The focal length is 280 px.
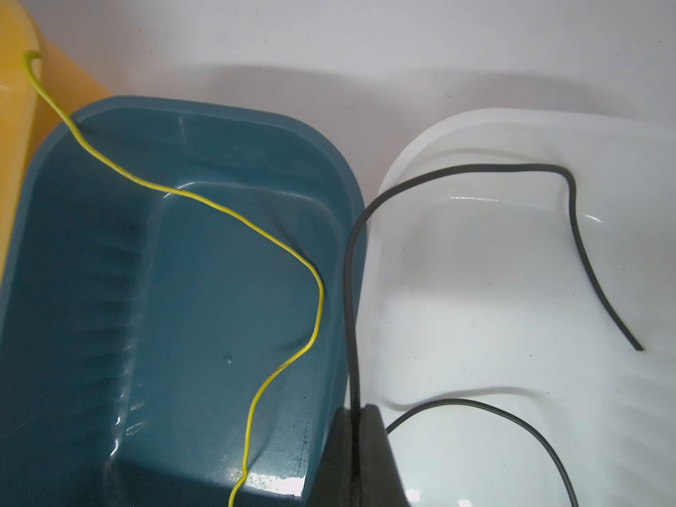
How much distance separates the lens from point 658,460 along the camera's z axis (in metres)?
0.132

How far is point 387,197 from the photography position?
0.113 meters

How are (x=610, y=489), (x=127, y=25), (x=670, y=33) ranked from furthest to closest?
(x=127, y=25) > (x=670, y=33) > (x=610, y=489)

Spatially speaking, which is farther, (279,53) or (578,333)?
(279,53)

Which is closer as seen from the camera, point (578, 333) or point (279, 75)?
point (578, 333)

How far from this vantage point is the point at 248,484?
0.562 ft

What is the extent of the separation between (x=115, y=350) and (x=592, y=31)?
0.362m

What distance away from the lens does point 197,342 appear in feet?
0.617

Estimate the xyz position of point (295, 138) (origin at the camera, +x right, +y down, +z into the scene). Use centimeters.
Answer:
(-1.9, -4.9, 13.2)

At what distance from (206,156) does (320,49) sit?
4.62 inches

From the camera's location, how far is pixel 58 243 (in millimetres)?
147

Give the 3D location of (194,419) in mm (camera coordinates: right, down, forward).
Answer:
(-93, 102, 183)

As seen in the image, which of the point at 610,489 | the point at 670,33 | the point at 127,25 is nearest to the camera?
the point at 610,489

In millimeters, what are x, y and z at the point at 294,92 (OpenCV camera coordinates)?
(-31, -110, 211)

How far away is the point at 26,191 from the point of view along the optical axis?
0.438 ft

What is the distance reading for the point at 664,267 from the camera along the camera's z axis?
0.146 meters

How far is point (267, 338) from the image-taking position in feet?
0.595

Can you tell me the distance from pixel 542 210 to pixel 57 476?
309 mm

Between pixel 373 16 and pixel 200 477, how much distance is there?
1.044 feet

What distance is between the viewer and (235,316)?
18.7 centimetres

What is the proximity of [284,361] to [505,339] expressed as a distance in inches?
5.21

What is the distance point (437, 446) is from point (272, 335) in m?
0.115
